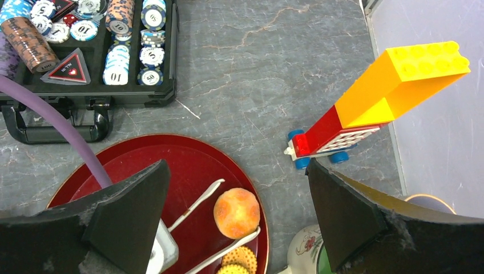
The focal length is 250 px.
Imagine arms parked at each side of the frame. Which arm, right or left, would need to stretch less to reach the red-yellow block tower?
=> Right
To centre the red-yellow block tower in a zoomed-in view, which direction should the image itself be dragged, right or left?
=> Left
